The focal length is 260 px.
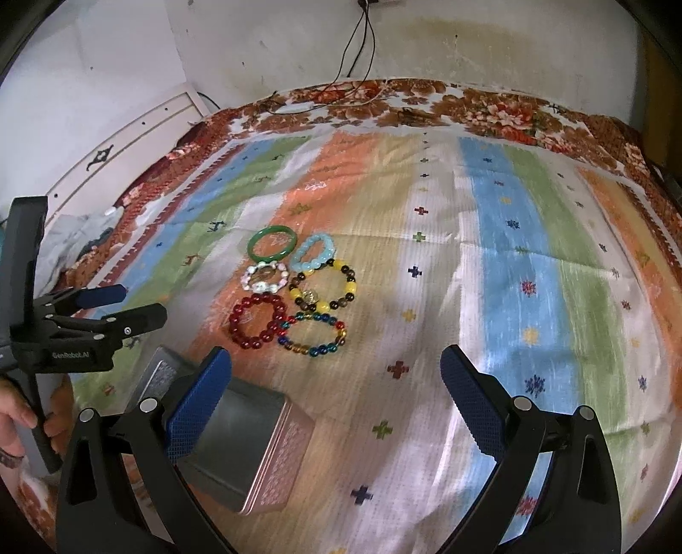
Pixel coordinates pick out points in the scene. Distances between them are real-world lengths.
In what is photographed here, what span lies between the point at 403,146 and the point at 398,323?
0.432 m

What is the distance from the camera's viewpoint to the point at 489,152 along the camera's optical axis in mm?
473

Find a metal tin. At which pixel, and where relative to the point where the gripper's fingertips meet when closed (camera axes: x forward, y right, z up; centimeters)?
(251, 442), offset (0.4, -5.6, -6.5)

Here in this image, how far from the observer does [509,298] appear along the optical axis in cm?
24.6

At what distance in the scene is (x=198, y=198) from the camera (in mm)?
519

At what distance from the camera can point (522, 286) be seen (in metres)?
0.251

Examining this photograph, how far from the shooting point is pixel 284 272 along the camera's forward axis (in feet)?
1.051

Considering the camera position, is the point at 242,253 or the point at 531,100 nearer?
the point at 242,253

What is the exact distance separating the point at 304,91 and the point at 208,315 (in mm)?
977

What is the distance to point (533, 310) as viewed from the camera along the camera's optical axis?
0.231 meters

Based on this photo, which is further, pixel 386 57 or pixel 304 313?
pixel 386 57

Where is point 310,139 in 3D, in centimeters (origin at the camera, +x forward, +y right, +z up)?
(61.9, -7.8, 37.0)

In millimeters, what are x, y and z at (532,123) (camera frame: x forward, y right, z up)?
(538, 598, 483)

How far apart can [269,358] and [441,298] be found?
18.8 cm

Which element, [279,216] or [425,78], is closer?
[279,216]

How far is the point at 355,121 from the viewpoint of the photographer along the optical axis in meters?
0.674

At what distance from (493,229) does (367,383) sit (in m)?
0.262

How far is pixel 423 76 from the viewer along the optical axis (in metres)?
0.717
